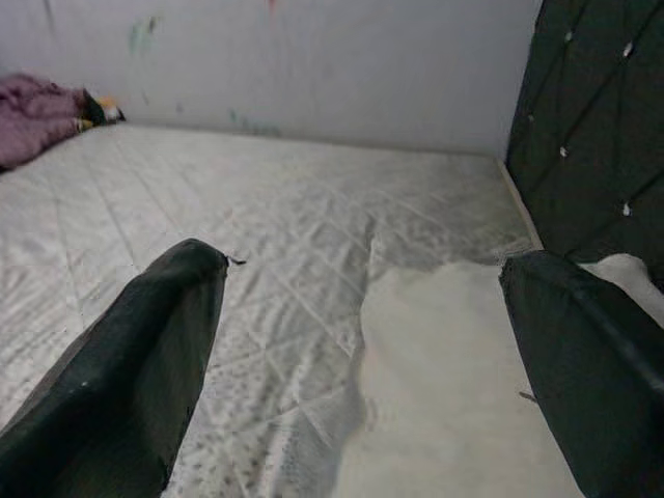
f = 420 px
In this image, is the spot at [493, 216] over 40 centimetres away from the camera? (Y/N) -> Y.
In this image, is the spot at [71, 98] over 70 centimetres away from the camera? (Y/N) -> Y.
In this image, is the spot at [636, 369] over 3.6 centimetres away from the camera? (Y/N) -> Y.
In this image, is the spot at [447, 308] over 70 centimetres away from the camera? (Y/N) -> N.
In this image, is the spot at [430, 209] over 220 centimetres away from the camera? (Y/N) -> N.
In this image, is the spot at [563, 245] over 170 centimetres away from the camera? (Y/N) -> N.
